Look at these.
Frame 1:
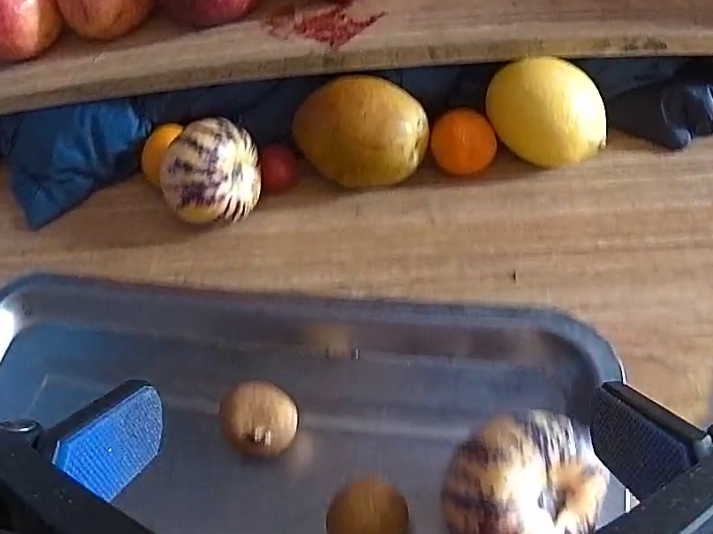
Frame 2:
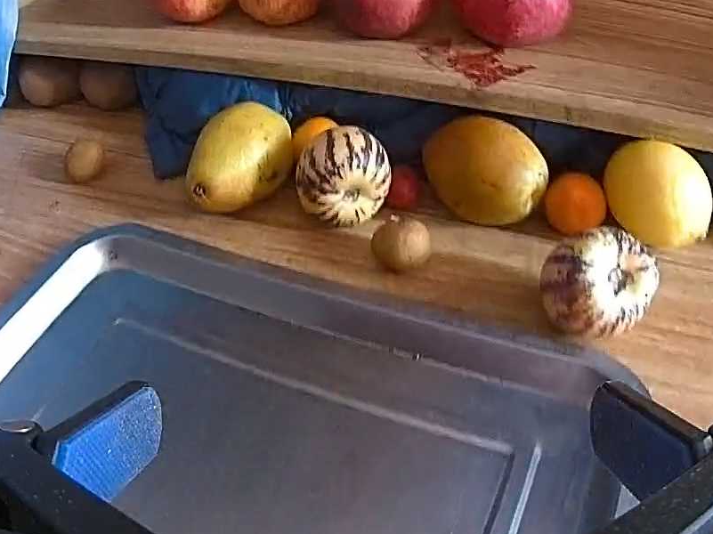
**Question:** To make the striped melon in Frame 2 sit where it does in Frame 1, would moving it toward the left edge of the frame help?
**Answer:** yes

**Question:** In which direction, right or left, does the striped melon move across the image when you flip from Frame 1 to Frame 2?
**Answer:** right

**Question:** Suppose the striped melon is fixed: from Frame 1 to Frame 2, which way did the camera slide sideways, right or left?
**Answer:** left

